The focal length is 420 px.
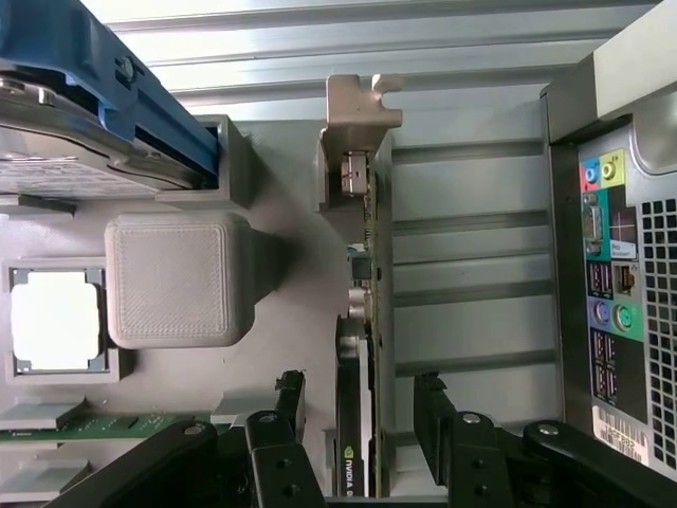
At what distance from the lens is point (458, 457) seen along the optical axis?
0.276 feet

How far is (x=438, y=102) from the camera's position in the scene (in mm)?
229

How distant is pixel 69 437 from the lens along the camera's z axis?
0.197m

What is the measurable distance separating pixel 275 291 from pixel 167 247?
0.473ft

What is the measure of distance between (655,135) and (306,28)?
17.6cm

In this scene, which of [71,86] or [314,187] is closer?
[71,86]

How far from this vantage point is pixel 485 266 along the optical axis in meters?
0.232

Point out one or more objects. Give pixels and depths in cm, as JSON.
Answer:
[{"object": "gpu", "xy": [359, 316], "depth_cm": 15.5}]

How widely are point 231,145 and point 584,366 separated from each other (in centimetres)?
21.1

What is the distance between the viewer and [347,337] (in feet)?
0.512

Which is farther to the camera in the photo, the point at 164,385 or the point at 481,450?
the point at 164,385

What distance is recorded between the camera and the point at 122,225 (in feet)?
0.279

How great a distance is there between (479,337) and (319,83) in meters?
0.167

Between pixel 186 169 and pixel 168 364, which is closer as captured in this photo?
pixel 186 169

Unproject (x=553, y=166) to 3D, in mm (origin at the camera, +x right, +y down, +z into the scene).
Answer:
(112, -48, 215)

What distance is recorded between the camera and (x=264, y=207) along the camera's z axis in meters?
0.225

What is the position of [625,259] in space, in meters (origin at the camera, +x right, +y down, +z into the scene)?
(0.131, 0.000, 0.187)

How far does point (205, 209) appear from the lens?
211mm
